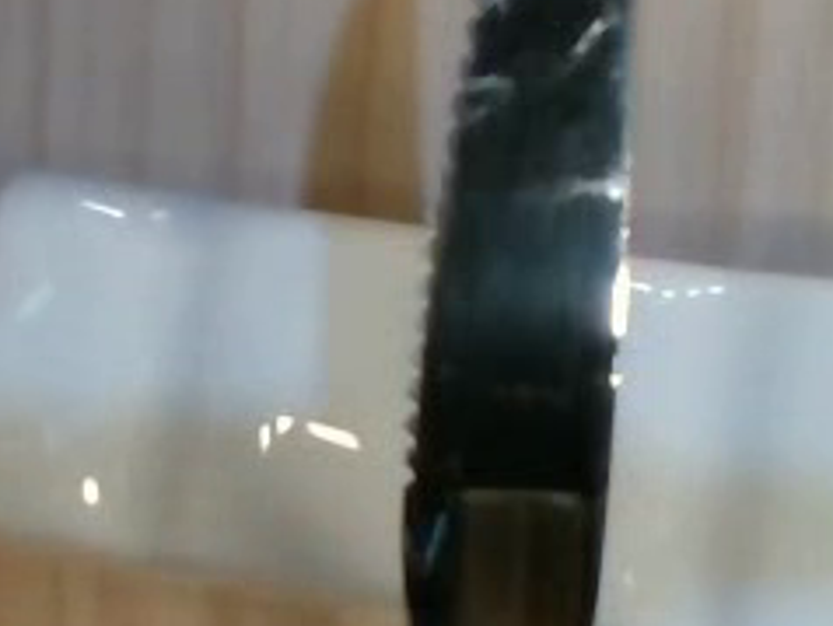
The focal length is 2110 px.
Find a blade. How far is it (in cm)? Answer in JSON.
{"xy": [530, 246], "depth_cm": 14.7}
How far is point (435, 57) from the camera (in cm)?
24.6
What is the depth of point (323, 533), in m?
0.228
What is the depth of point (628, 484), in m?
0.224
